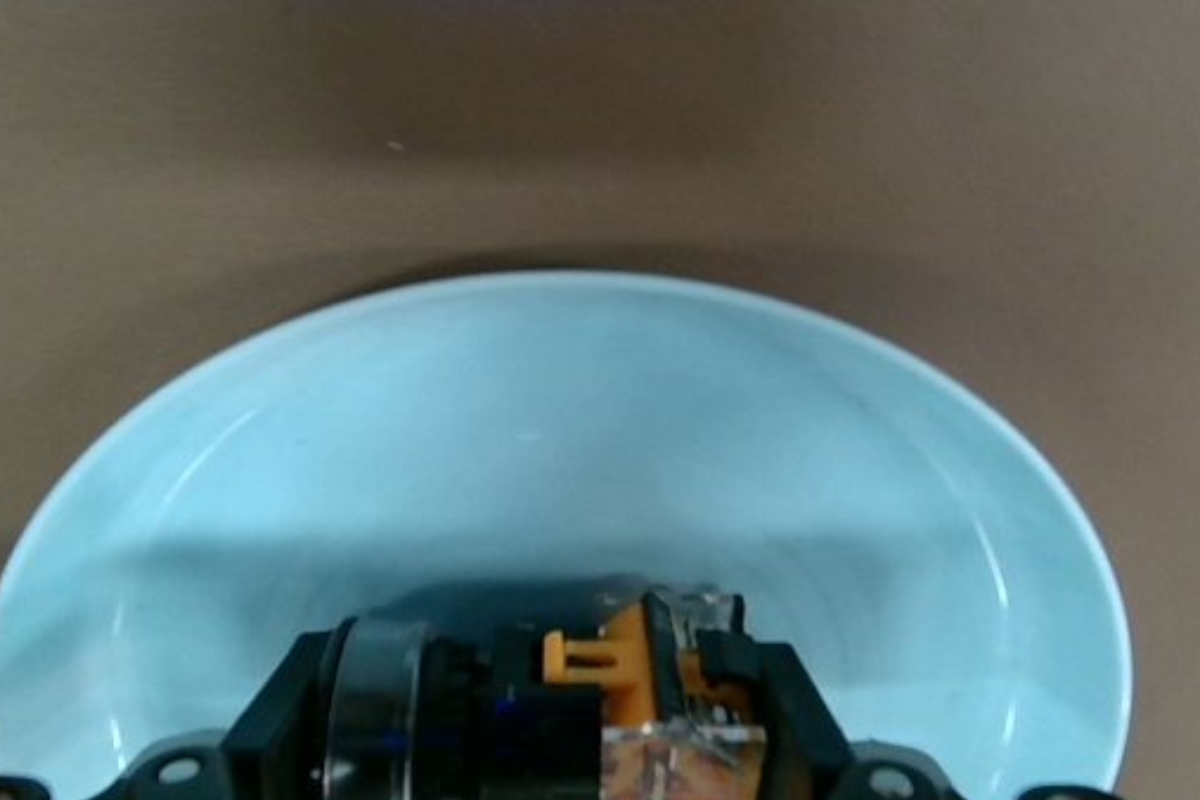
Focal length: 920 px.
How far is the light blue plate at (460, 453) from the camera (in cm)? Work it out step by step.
Actual span ≈ 16.0 cm
Opposite edges: (23, 535), (1098, 546)
Span in pixels = √((1098 - 23)² + (546 - 535)²) = 1075 px
Distance from the camera = focal length × actual span / span in pixels = 920 × 16.0 / 1075 = 13.7 cm
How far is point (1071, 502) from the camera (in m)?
0.140
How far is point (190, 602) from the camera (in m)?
0.149
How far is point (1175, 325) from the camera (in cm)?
14.0
